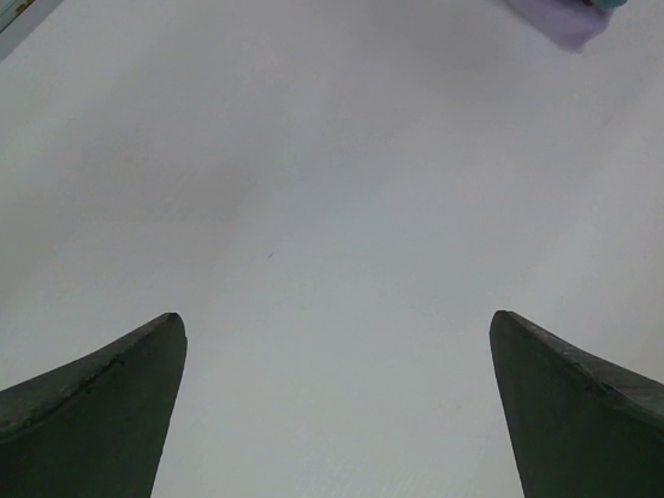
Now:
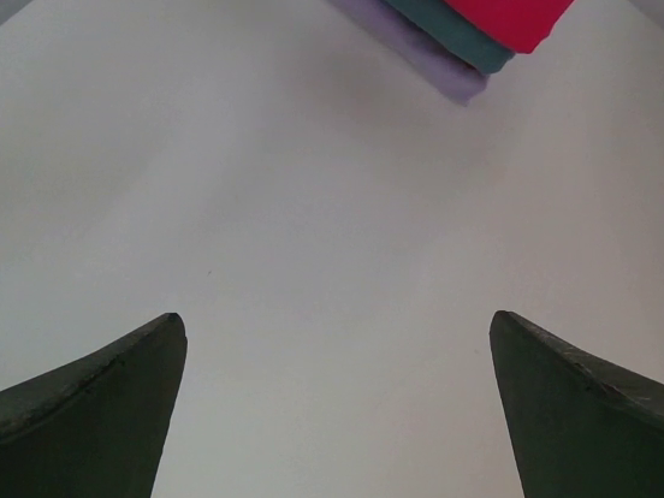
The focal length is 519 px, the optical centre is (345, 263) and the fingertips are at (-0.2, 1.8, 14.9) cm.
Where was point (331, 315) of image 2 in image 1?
[409, 305]
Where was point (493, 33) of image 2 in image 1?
out of view
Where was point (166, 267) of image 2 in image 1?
[225, 254]
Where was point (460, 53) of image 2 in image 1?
out of view
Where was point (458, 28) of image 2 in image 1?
out of view
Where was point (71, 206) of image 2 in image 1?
[130, 190]
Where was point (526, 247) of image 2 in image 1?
[657, 219]
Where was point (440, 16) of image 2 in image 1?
out of view
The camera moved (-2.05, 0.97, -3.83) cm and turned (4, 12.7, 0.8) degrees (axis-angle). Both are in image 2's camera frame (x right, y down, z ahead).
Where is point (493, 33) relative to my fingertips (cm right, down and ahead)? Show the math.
In image 1: out of view, so can't triangulate
Depth by eye: about 30.4 cm
Right of the camera: about 8.8 cm
Down from the camera: about -13.6 cm
From the fingertips = (right, down, depth) - fingertips = (8.8, -13.6, 30.4) - (-0.2, 1.8, 14.9) = (9.0, -15.4, 15.5) cm
Would the fingertips close on that exact spot? no
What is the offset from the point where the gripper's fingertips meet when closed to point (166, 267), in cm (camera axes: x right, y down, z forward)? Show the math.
In image 1: (225, 254)
Lens distortion: small
Corrected for the turn = (225, 254) rotated by (-4, -12.7, -0.8) degrees = (95, 294)
Disparity in x = 95 - 166 = -71 px
Pixels from centre = 95 - 345 = -250 px
Depth = (focal length * move right - pixels from centre * move ahead) / disparity = (519 * (-2.05) - (-250) * (-3.83)) / (-71) = (-1063.95 - 957.5) / (-71) = -2021.45 / (-71) = 28.5 cm
Right of the camera = (x - centre x) * depth / focal length = (166 - 345) * 28.5 / 519 = -9.8 cm
Down from the camera = (y - centre y) * depth / focal length = (267 - 263) * 28.5 / 519 = 0.2 cm
From the fingertips = (right, down, depth) - fingertips = (-9.8, 0.2, 28.5) - (-0.2, 1.8, 14.9) = (-9.6, -1.6, 13.6) cm
Would the fingertips close on that exact spot? no
